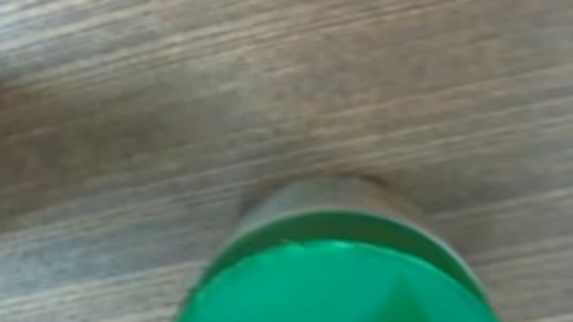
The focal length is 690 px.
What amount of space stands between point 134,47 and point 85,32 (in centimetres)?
1.5

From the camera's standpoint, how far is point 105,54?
0.199 m

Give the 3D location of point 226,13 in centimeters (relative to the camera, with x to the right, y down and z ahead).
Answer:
(-1.7, -4.2, 19.5)

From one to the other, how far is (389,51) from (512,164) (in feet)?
0.151

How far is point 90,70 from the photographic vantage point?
199 mm

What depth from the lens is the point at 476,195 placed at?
19.5cm

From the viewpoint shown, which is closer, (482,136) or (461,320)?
(461,320)

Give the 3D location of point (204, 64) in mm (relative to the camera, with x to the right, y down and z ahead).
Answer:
(-24, -28, 197)

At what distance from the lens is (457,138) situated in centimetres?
19.4

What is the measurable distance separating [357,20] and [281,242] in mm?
94

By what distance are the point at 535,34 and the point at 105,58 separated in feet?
0.395

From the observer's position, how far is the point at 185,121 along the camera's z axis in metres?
0.199

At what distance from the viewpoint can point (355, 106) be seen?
0.640ft

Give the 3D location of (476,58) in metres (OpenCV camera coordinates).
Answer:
(0.052, -0.028, 0.192)

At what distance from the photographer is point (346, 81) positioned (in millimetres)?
195

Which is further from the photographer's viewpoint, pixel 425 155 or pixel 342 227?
pixel 425 155

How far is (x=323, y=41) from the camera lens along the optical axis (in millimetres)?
194

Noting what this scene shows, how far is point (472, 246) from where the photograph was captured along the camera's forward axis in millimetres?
196

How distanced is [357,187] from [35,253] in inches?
3.96
